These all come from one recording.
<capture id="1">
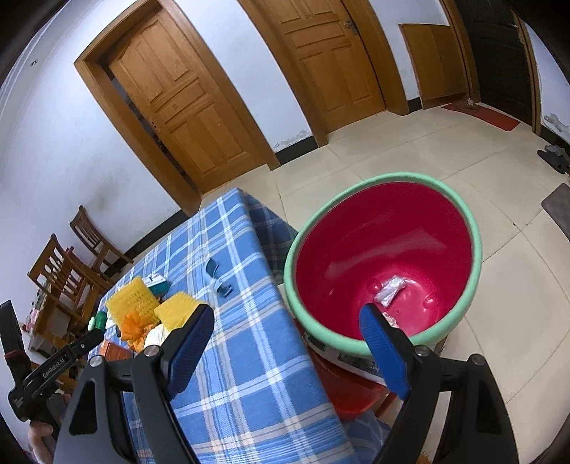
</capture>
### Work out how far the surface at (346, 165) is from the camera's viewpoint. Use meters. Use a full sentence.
The camera sees the surface at (346, 165) at a depth of 1.36 metres.

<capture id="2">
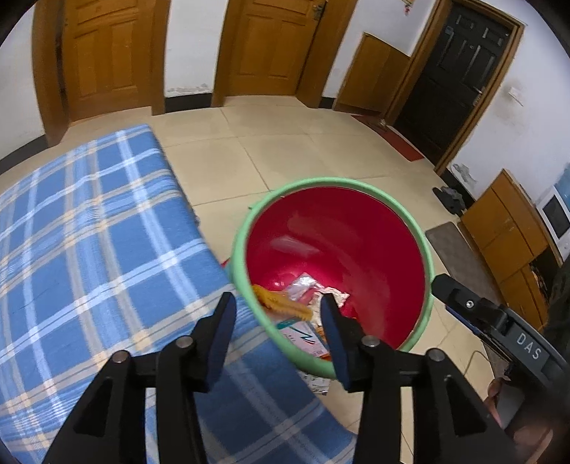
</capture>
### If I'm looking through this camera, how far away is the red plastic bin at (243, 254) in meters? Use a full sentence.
The z-distance from the camera to the red plastic bin at (243, 254) is 0.21 metres.

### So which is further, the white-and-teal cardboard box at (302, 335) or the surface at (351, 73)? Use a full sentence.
Seen from the camera, of the white-and-teal cardboard box at (302, 335) and the surface at (351, 73) the further one is the surface at (351, 73).

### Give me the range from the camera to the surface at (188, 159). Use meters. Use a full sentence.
From where the picture was taken, the surface at (188, 159) is about 1.08 metres away.

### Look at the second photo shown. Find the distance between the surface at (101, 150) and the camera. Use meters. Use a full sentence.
The camera sees the surface at (101, 150) at a depth of 0.22 metres.

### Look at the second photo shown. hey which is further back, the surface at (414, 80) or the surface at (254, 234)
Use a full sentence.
Seen from the camera, of the surface at (414, 80) and the surface at (254, 234) the further one is the surface at (414, 80).

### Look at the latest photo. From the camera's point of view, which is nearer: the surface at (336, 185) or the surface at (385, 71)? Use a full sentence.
For the surface at (336, 185) versus the surface at (385, 71), closer to the camera is the surface at (336, 185).

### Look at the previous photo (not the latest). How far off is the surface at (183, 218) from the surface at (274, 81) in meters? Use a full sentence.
The distance from the surface at (274, 81) to the surface at (183, 218) is 1.47 metres.

